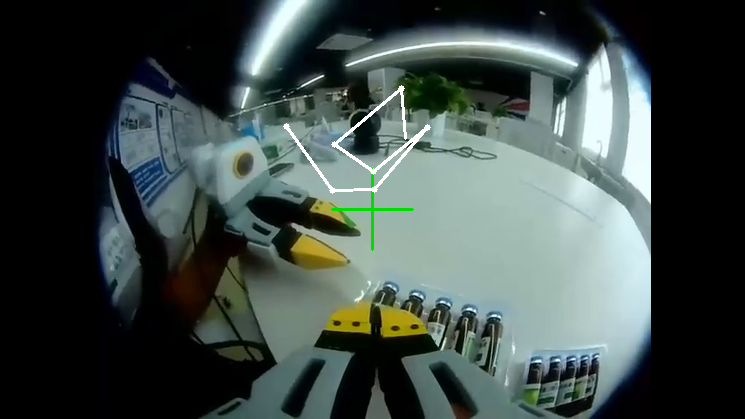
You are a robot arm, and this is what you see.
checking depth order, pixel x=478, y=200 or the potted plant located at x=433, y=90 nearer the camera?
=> pixel x=478, y=200
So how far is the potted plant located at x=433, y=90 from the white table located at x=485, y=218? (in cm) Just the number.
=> 66.4
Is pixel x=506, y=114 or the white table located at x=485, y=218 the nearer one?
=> white table located at x=485, y=218
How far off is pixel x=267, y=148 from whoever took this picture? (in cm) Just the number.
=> 58.9
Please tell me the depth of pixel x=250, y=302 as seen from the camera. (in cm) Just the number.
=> 14.4
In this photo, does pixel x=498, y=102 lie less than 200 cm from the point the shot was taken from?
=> no
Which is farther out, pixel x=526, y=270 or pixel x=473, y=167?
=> pixel x=473, y=167
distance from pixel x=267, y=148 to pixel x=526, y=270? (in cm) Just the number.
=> 82.2
